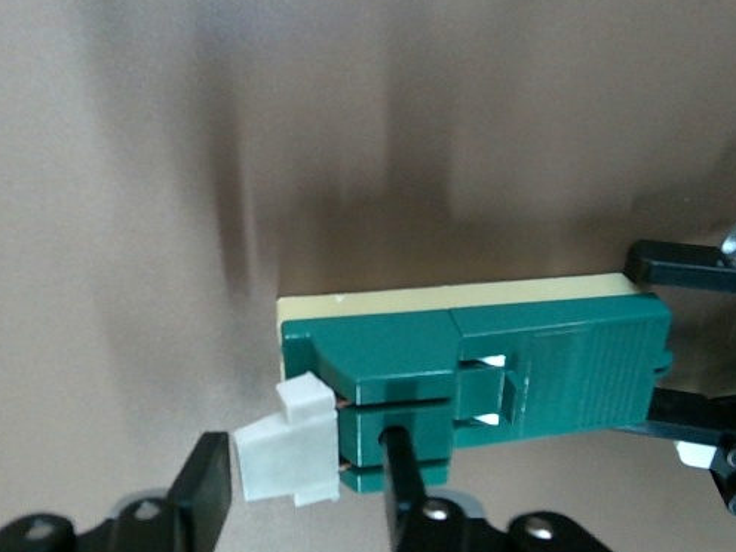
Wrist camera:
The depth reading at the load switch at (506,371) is 17.2 cm.
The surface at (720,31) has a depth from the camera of 17.1 cm.
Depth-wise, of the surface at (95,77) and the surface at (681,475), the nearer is the surface at (95,77).
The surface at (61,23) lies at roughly 14.0 cm from the camera.
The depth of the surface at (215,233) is 17.0 cm.
